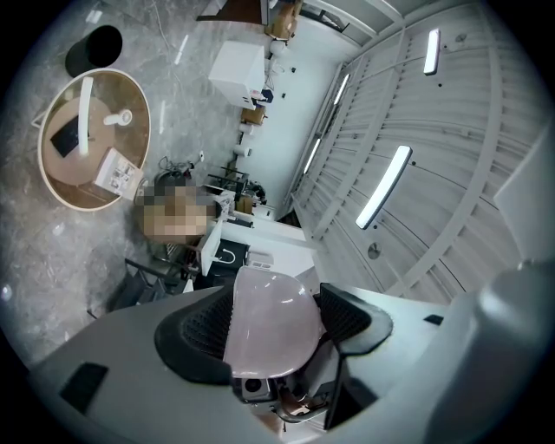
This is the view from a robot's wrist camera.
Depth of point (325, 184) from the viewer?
348.7 cm
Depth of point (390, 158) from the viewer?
158.0 cm
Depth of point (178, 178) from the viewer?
138.8 cm
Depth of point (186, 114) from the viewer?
119.5 cm
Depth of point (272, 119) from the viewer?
420.7 cm
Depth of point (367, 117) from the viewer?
216.3 cm
